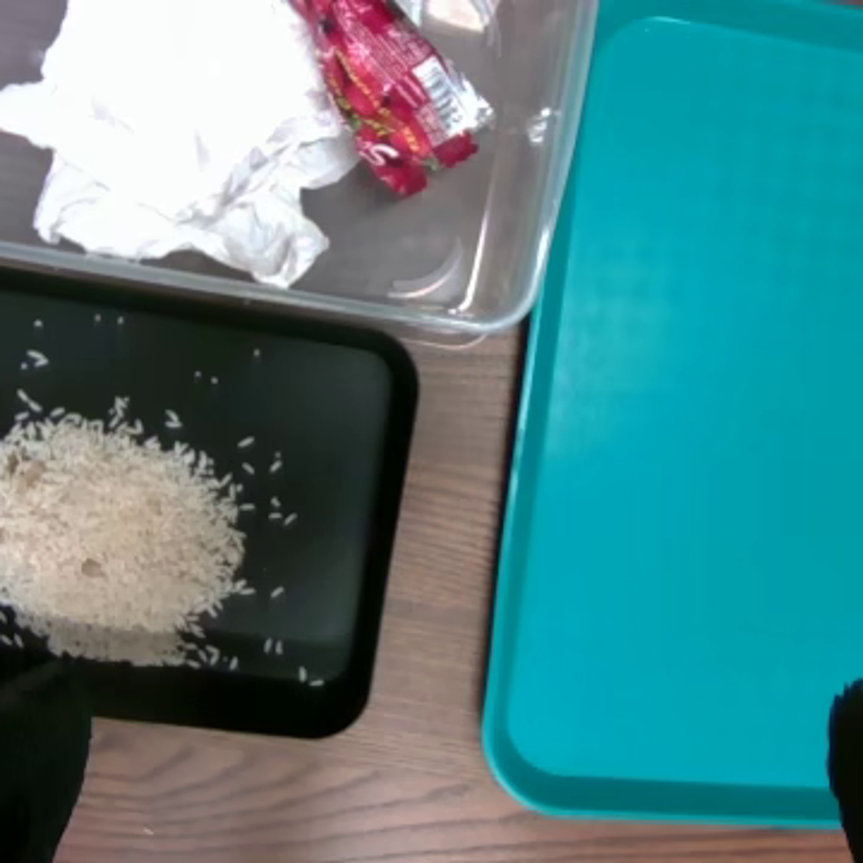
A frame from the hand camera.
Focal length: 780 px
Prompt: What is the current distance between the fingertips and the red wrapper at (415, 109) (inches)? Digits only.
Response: 11.9

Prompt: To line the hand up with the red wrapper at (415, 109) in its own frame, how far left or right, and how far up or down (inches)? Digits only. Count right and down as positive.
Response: (-0.8, -2.0)

